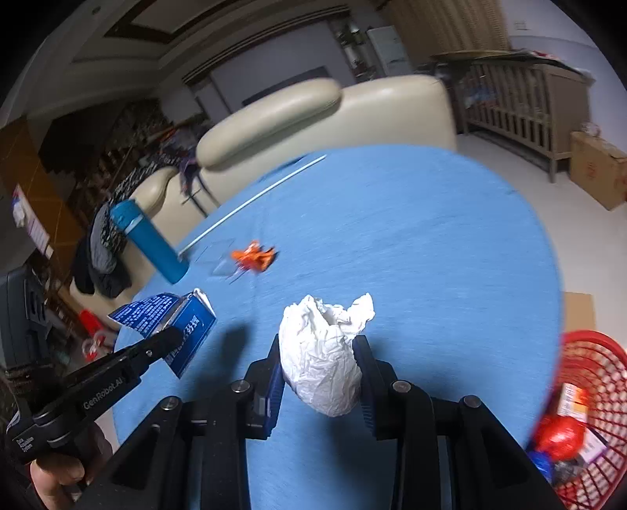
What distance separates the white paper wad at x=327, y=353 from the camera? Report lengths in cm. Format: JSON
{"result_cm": 9.1}

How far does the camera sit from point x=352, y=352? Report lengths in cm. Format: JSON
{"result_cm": 9.6}

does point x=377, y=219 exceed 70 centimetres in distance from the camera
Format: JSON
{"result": false}

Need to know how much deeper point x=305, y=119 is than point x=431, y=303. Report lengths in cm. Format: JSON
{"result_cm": 41.5}

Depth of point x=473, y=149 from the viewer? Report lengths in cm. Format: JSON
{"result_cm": 160.1}

